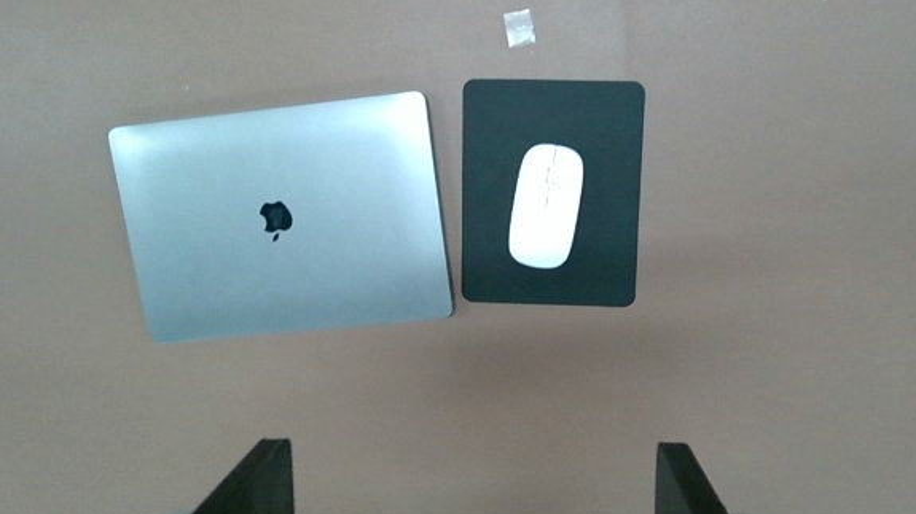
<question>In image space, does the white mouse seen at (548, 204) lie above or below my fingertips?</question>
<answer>The white mouse seen at (548, 204) appears above the fingertips in the picture.</answer>
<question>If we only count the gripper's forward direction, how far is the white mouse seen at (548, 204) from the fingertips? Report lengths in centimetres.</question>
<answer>Roughly 40.7 centimetres.</answer>
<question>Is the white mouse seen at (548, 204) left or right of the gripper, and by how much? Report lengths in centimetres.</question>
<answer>Close to 4.1 centimetres to the right.</answer>
